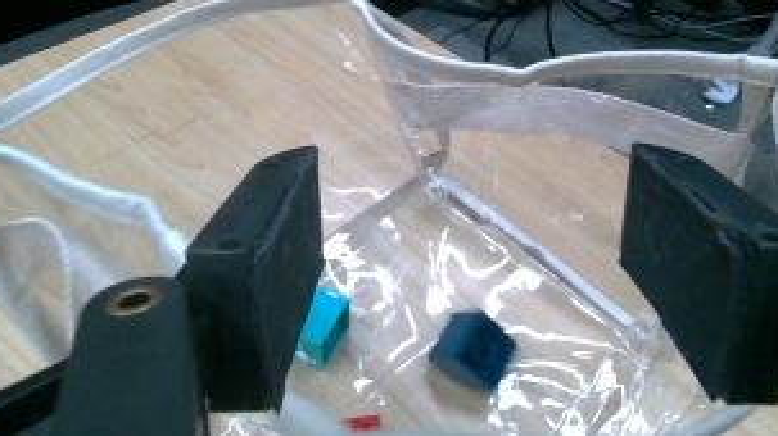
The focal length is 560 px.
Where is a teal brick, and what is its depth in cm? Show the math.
Location: (322, 327)
Edges: (312, 366), (338, 291)
Apparent size = sqrt((338 - 312)**2 + (366 - 291)**2) = 79 px
Actual size ~ 4.4 cm
Distance = focal length * actual size / apparent size = 560 * 4.4 / 79 = 31.2 cm
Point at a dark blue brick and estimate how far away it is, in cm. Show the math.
Location: (473, 347)
Edges: (442, 331), (503, 368)
Apparent size = sqrt((503 - 442)**2 + (368 - 331)**2) = 71 px
Actual size ~ 3.8 cm
Distance = focal length * actual size / apparent size = 560 * 3.8 / 71 = 30.0 cm
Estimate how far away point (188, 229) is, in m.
0.363
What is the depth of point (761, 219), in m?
0.073
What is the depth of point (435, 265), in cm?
36.1
